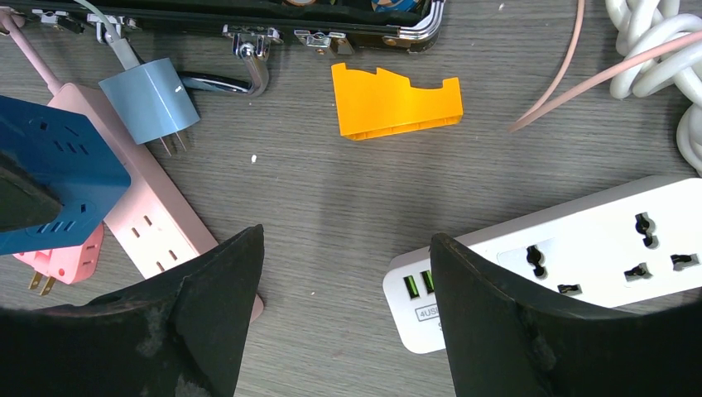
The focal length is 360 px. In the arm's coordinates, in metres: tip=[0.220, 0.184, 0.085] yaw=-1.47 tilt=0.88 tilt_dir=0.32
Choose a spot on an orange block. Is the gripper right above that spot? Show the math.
Orange block: at (383, 107)
Going straight down, the gripper lands at: (379, 222)
Offset right in the picture ≈ 0.008 m
Offset up in the picture ≈ 0.063 m
Picture right, in the arm's axes = (cos(yaw), sin(yaw)) = (cos(-1.47), sin(-1.47)) = (0.101, -0.995)
Picture up, in the arm's axes = (-sin(yaw), cos(yaw)) = (0.995, 0.101)
Move = offset right × picture right + offset up × picture up = 0.008 × (0.101, -0.995) + 0.063 × (0.995, 0.101) = (0.063, -0.002) m
Goal = tip + move = (0.220, 0.184) + (0.063, -0.002) = (0.283, 0.182) m
Distance to move = √(0.063² + (-0.002)²) = 0.063 m
Lined up (within 0.02 m)? 0.063 ≥ 0.02, so no
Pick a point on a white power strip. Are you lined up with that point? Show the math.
White power strip: at (608, 247)
Going straight down, the gripper lands at: (379, 222)
Offset right in the picture ≈ 0.115 m
Offset up in the picture ≈ -0.007 m
Picture right, in the arm's axes = (cos(yaw), sin(yaw)) = (cos(-1.47), sin(-1.47)) = (0.101, -0.995)
Picture up, in the arm's axes = (-sin(yaw), cos(yaw)) = (0.995, 0.101)
Move = offset right × picture right + offset up × picture up = 0.115 × (0.101, -0.995) + (-0.007) × (0.995, 0.101) = (0.005, -0.115) m
Goal = tip + move = (0.220, 0.184) + (0.005, -0.115) = (0.225, 0.069) m
Distance to move = √(0.005² + (-0.115)²) = 0.115 m
Lined up (within 0.02 m)? 0.115 ≥ 0.02, so no
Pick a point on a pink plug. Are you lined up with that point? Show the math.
Pink plug: at (66, 264)
Going straight down, the gripper lands at: (379, 222)
Offset right in the picture ≈ -0.230 m
Offset up in the picture ≈ -0.035 m
Picture right, in the arm's axes = (cos(yaw), sin(yaw)) = (cos(-1.47), sin(-1.47)) = (0.101, -0.995)
Picture up, in the arm's axes = (-sin(yaw), cos(yaw)) = (0.995, 0.101)
Move = offset right × picture right + offset up × picture up = -0.230 × (0.101, -0.995) + (-0.035) × (0.995, 0.101) = (-0.058, 0.225) m
Goal = tip + move = (0.220, 0.184) + (-0.058, 0.225) = (0.162, 0.409) m
Distance to move = √((-0.058)² + 0.225²) = 0.232 m
Lined up (within 0.02 m)? 0.232 ≥ 0.02, so no
